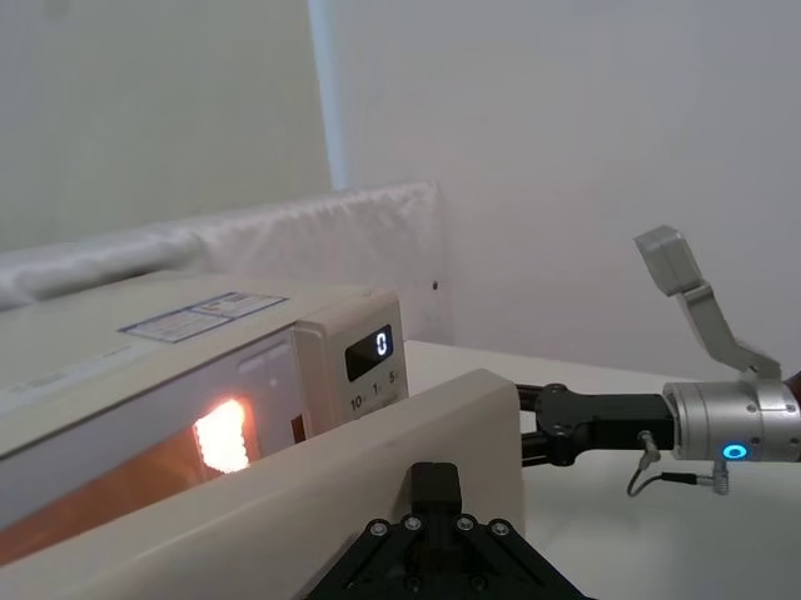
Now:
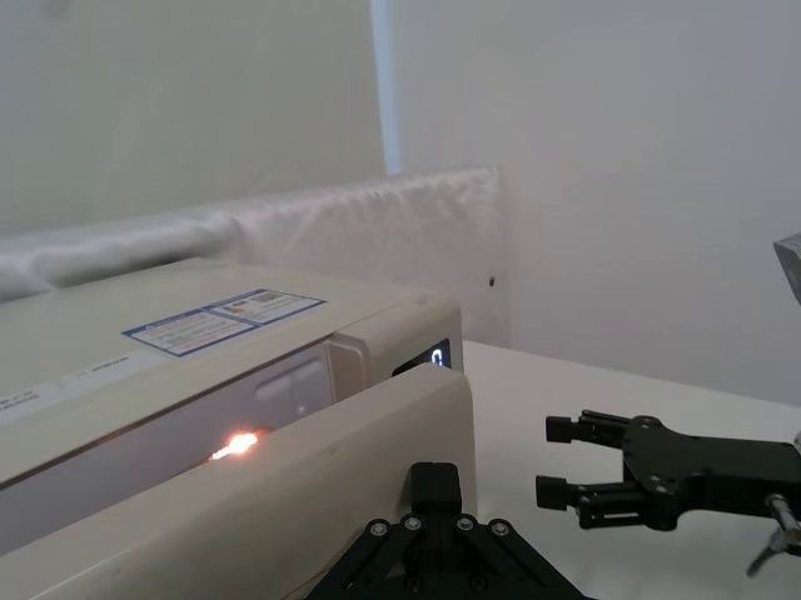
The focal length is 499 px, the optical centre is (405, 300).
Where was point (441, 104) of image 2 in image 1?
[381, 124]
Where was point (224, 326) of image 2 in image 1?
[206, 321]
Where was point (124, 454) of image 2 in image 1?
[145, 410]
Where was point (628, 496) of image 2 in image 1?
[536, 441]
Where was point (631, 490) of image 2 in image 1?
[538, 436]
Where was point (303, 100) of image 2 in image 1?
[253, 123]
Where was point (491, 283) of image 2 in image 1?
[434, 286]
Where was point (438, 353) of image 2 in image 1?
[382, 336]
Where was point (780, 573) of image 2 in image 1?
[668, 506]
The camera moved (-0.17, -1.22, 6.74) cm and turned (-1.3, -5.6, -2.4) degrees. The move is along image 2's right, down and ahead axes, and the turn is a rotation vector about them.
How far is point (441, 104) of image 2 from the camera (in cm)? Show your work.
Match in image 1: (381, 124)
Lens distortion: small
Without the rotation = (381, 124) rotated by (1.3, 5.6, 2.4) degrees = (438, 111)
Parallax in y = 111 - 104 = 7 px, too small to triangulate
Depth ≈ 88.1 cm
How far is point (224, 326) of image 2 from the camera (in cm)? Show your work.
Match in image 1: (206, 321)
Lens distortion: small
Without the rotation = (206, 321) rotated by (1.3, 5.6, 2.4) degrees = (260, 302)
Parallax in x = 260 - 224 = 36 px
Pixels from centre = 260 - 405 = -145 px
Depth = (focal length × move right - pixels from centre × move ahead) / parallax = (499 × (-0.17) - (-145) × 6.74) / 36 = (-84.83 - (-977.3)) / 36 = 892.47 / 36 = 24.8 cm
